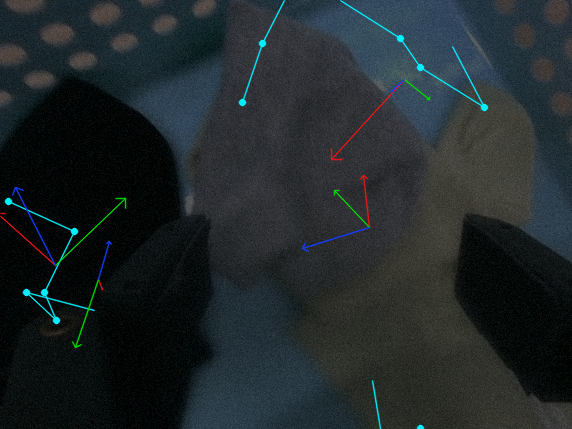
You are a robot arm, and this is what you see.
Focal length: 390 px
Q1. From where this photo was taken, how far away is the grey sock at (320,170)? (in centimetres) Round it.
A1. 14 centimeters.

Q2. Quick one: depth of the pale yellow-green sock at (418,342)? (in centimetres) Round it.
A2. 15 centimeters.

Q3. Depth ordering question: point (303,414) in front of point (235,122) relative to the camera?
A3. No.

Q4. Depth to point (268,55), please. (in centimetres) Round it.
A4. 12 centimeters.

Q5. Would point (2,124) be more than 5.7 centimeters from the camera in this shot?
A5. Yes.

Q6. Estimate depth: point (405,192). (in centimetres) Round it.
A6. 14 centimeters.

